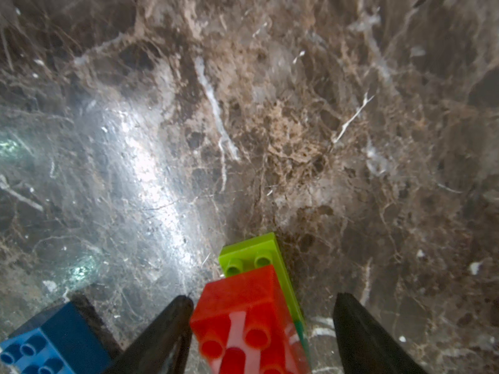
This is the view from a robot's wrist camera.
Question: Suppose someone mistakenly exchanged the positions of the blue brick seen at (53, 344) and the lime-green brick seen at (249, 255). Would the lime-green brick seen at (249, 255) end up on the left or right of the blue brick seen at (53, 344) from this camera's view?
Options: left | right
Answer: left

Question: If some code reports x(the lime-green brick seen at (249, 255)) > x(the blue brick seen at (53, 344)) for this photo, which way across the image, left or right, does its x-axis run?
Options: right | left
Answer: right

